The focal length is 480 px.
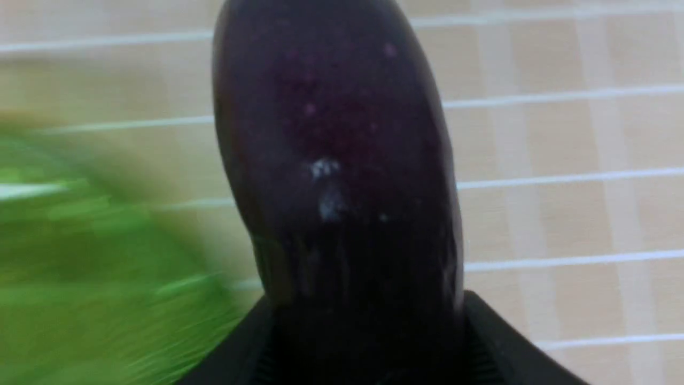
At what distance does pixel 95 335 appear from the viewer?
0.200 meters

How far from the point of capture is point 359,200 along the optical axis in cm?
7.8

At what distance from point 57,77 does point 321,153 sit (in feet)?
0.542

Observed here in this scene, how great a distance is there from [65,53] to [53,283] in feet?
0.303

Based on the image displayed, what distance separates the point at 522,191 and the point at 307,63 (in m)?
0.161

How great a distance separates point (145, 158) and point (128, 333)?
0.073 metres

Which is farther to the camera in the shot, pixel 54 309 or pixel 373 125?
pixel 54 309

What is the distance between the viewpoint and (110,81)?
0.641 ft

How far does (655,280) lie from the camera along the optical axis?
0.223 m

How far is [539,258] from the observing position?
0.715 feet

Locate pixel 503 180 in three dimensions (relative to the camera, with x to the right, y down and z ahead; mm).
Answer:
(67, -9, 214)

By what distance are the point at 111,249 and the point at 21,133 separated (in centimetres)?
5.8

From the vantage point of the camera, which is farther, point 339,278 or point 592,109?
point 592,109

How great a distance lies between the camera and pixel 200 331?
20.3 centimetres

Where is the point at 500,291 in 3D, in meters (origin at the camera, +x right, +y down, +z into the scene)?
(0.066, 0.040, 0.217)

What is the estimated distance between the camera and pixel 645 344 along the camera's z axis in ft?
0.735

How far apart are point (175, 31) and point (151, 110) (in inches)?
1.30

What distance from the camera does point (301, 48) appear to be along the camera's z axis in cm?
7.8

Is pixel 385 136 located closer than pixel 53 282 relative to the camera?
Yes

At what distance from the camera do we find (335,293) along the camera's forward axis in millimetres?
81

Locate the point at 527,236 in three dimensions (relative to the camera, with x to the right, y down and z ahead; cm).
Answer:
(7.8, 1.6, 21.7)
